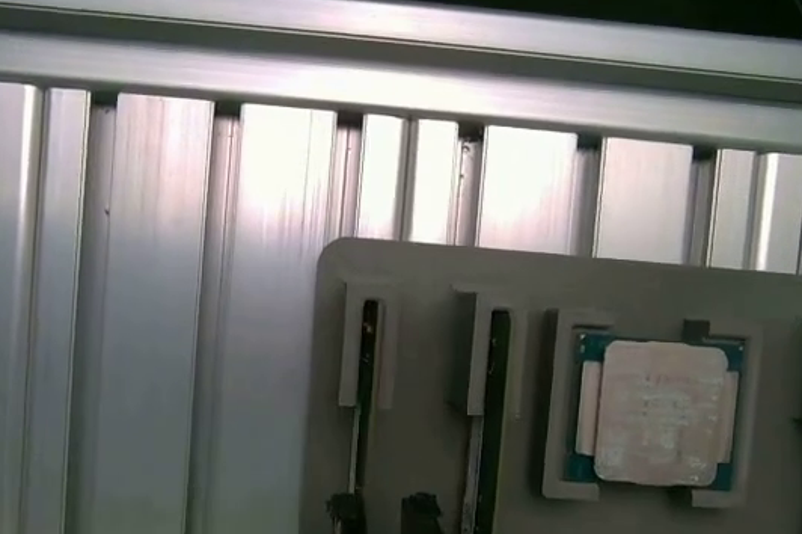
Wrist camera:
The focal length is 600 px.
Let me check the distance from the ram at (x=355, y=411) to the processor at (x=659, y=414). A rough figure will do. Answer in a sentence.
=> The processor lies at a distance from the ram of about 9 cm.
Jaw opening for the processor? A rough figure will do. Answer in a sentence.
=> The real-world width of the processor is close to 5 cm.
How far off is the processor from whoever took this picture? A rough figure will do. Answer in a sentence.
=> The processor sits 18 cm from the camera.
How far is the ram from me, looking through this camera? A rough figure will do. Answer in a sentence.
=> From the viewpoint of this photo, the ram is 19 cm away.
